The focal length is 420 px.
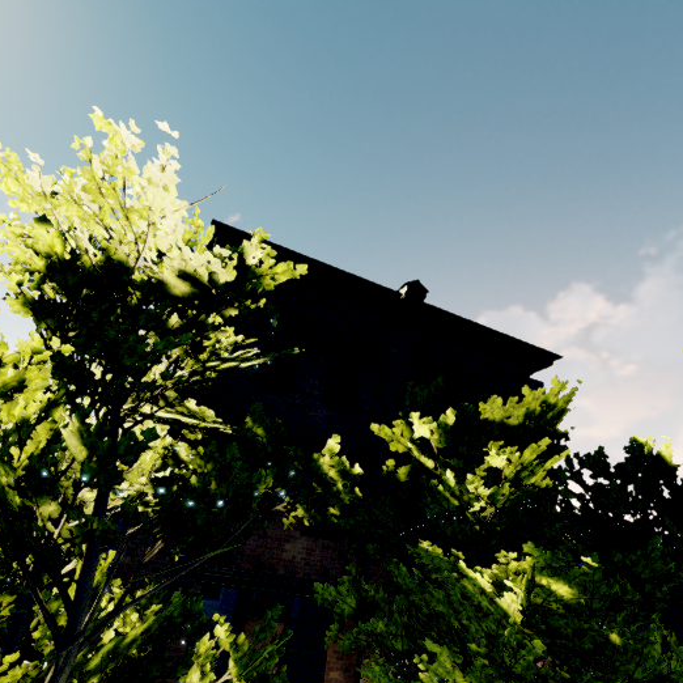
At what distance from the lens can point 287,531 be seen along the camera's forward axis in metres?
9.13

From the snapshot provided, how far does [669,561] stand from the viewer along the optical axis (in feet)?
19.8

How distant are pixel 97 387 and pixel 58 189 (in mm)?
2045

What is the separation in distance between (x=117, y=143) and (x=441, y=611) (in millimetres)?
6999

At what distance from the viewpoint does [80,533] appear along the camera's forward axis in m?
3.46

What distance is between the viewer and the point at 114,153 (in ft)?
12.0

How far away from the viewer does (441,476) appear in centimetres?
681

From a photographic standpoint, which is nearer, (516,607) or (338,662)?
(516,607)

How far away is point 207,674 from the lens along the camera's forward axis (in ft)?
14.6

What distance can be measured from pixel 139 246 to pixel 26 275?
45.4 inches

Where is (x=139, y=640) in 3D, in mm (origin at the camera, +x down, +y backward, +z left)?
(3748, -5218, 2539)

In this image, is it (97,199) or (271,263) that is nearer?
(97,199)

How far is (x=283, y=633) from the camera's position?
483 centimetres

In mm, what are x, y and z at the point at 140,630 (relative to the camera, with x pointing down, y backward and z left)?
(3574, -5156, 2492)

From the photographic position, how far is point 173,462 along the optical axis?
7141mm

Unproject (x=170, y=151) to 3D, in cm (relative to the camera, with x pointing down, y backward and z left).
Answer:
(-159, -348, 143)

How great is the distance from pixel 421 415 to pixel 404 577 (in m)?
5.70

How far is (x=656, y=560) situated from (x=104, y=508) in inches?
294

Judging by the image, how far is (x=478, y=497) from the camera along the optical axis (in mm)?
6482

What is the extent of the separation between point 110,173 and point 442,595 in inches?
259

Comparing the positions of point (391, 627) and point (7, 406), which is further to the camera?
point (391, 627)

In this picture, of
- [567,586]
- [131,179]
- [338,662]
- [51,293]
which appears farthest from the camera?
[338,662]

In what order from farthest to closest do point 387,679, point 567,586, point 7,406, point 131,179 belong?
1. point 387,679
2. point 567,586
3. point 131,179
4. point 7,406
